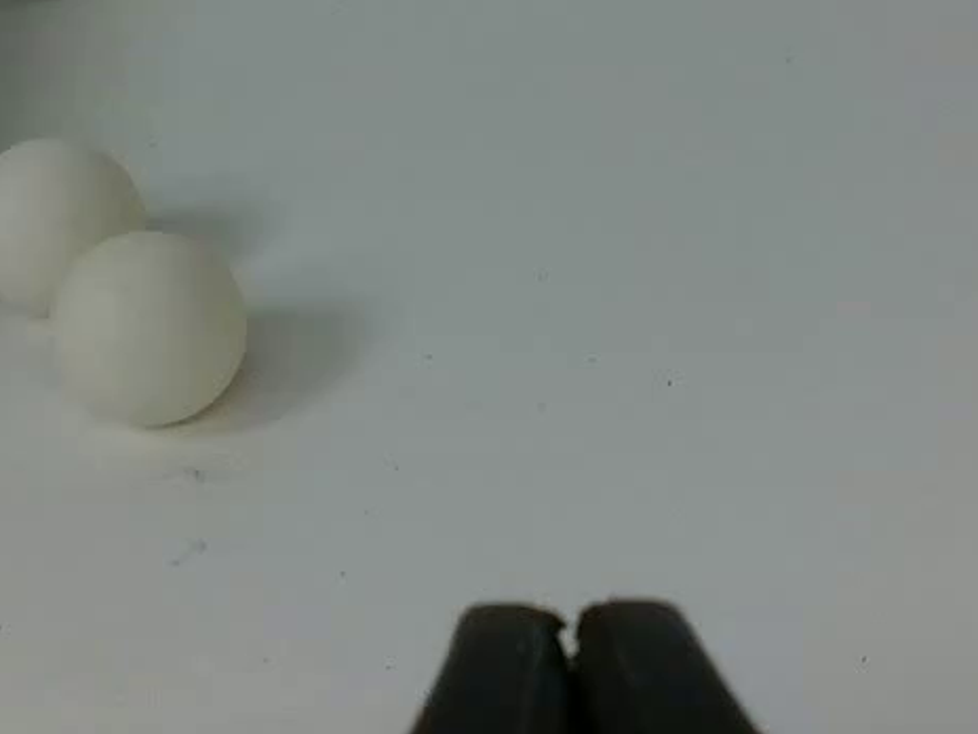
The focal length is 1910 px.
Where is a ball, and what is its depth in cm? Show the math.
Location: (152, 325)
Endpoints: (149, 233), (149, 427)
Span in the image = 427 − 233 = 194 px
Physical span ≈ 4.0 cm
Distance = focal length × physical span ÷ span in the image = 1910 × 4.0 ÷ 194 = 39.4 cm
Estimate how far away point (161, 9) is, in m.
0.582
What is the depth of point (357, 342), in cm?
42.4
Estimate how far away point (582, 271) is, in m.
0.434
